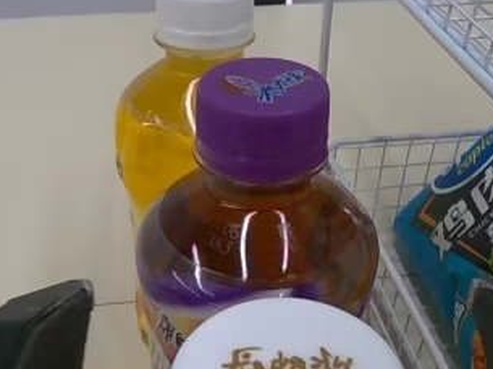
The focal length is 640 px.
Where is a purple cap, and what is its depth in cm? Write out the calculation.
Location: (262, 109)
Edge pixels: (196, 121), (327, 121)
Apparent span = 327 - 196 = 131 px
True span ≈ 2.8 cm
Depth = focal length · true span / apparent span = 640 · 2.8 / 131 = 13.7 cm
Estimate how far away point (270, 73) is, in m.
0.141
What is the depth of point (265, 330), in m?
0.082
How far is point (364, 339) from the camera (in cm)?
8.0
